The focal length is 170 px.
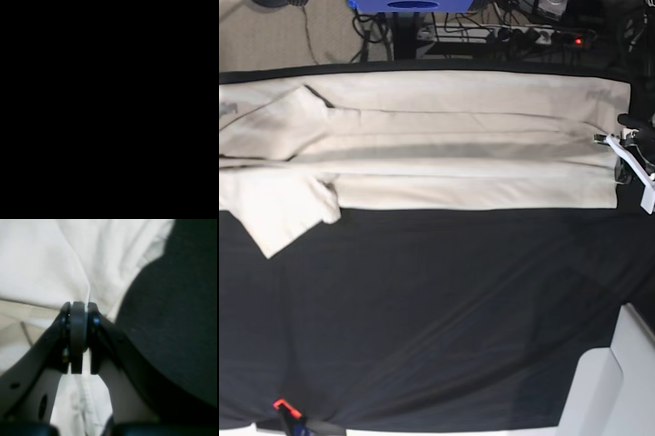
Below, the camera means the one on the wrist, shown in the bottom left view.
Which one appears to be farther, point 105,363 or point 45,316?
point 45,316

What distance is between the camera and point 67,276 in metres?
0.125

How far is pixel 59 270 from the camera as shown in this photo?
0.406 ft

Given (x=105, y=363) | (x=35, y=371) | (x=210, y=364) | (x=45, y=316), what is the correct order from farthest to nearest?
(x=210, y=364) > (x=45, y=316) > (x=105, y=363) > (x=35, y=371)

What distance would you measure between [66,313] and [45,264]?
0.171 feet

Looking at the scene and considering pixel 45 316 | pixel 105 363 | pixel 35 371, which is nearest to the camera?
pixel 35 371

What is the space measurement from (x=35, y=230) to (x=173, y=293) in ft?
0.405

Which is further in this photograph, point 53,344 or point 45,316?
point 45,316

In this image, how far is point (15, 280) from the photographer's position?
121mm

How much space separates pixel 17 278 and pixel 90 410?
0.435ft

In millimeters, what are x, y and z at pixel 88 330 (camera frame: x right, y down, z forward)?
(-12, 2, 97)

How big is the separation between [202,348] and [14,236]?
0.190 meters

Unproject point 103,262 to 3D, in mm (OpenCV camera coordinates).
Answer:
(-4, -49, 126)

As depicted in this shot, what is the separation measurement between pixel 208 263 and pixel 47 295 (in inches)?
5.30

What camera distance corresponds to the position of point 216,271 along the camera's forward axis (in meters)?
0.153

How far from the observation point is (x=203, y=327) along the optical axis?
0.543ft

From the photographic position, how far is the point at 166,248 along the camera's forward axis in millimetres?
142

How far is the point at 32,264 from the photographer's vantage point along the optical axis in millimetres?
121

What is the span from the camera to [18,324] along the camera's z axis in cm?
12.8

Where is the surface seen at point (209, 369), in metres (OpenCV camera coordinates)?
(0.098, 0.041, 0.179)

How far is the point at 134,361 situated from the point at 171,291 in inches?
4.00

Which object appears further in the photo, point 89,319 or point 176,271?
point 176,271

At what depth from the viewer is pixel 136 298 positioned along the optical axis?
0.492 ft
